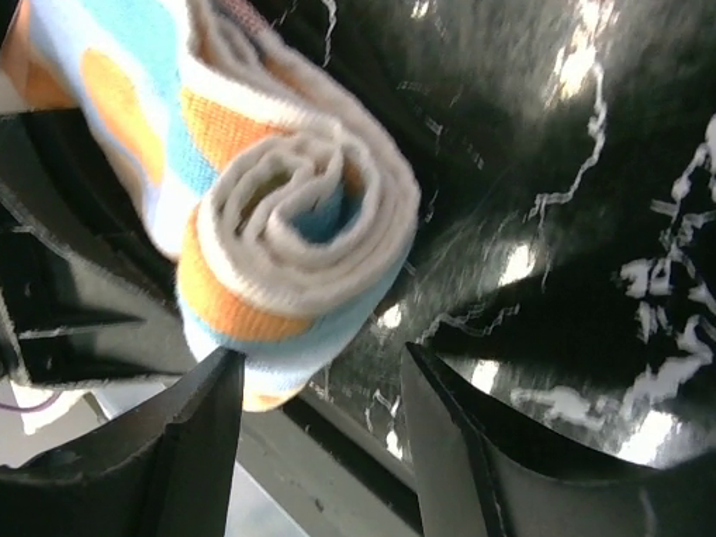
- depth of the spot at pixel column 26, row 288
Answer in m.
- 0.197 metres
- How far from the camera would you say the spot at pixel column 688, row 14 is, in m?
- 0.073 metres
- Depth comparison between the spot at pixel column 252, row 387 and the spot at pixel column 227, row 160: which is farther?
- The spot at pixel column 252, row 387
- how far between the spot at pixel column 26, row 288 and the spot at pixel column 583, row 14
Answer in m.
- 0.199 metres
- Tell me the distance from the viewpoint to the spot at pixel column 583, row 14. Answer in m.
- 0.082 metres
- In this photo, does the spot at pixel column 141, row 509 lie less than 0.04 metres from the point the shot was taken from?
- No
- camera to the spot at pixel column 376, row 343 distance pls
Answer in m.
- 0.169 metres
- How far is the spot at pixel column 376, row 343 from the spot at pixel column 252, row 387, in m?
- 0.040 metres
